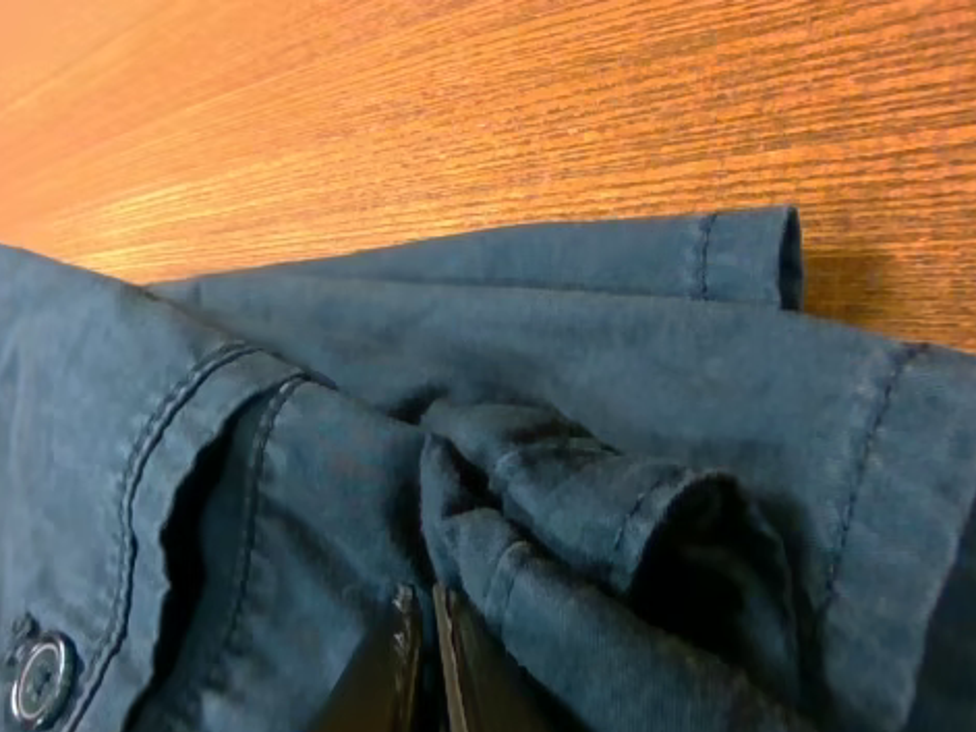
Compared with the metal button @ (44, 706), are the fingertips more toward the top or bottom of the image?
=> top
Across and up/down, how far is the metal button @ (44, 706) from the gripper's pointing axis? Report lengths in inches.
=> 3.0 in to the left; 1.6 in down
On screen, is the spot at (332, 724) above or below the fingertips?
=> below
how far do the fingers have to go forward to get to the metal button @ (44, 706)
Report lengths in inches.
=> approximately 0.7 in
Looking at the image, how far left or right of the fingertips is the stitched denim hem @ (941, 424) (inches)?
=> 2.2 in to the right
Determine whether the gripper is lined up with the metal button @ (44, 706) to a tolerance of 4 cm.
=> no
